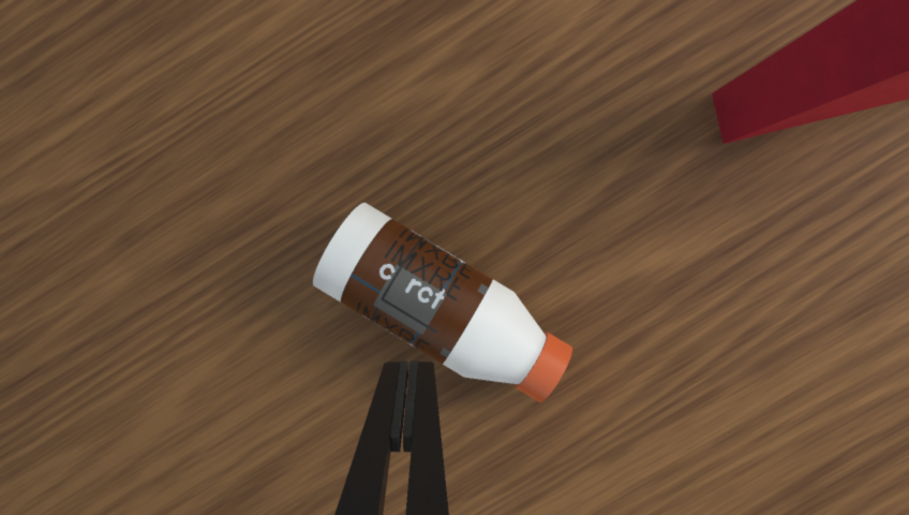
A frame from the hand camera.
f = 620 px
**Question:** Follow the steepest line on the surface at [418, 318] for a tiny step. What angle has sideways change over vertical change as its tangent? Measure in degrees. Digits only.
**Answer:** 72

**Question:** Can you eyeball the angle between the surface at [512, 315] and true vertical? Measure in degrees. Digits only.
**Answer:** 41

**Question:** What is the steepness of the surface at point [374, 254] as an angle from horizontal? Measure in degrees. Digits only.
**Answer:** 17

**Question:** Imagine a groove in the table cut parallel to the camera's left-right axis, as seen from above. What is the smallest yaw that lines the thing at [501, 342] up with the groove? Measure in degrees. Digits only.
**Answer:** 31

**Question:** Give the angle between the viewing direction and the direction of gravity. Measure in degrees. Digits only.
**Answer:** 4

